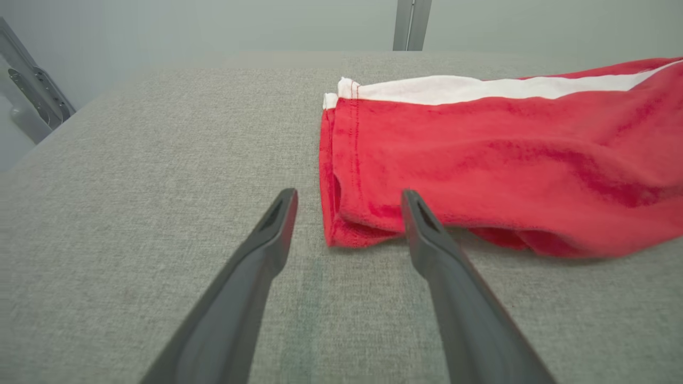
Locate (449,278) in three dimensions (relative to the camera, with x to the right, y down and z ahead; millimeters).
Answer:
(29, 26, 70)

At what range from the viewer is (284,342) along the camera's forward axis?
11.4 centimetres

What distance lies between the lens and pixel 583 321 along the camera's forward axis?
0.12 m

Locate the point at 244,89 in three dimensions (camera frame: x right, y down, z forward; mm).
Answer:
(-96, -93, 259)

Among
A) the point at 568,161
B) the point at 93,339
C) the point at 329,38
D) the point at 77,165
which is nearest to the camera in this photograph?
the point at 93,339

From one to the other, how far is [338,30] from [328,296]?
24.80 inches

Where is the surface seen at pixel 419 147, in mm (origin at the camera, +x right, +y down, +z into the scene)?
(51, -23, 171)

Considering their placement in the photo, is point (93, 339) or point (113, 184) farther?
point (113, 184)

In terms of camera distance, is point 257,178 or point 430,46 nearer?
point 257,178

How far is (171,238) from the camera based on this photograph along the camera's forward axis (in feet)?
0.48

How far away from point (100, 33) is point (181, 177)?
74.2 cm

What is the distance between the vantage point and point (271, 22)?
1.947 ft

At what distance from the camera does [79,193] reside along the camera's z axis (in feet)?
0.57

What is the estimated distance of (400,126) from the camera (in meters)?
0.20

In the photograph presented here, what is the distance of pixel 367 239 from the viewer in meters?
0.14

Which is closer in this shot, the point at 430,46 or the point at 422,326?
the point at 422,326

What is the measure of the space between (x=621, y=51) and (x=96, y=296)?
1.02 m

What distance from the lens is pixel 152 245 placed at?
0.473 feet

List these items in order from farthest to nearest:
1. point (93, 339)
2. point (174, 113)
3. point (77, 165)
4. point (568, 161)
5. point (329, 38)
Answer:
1. point (329, 38)
2. point (174, 113)
3. point (77, 165)
4. point (568, 161)
5. point (93, 339)

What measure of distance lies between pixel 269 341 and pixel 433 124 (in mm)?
174

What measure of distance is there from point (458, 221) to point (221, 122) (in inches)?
7.72

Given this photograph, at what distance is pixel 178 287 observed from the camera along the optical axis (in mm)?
129

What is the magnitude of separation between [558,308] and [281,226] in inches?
5.29
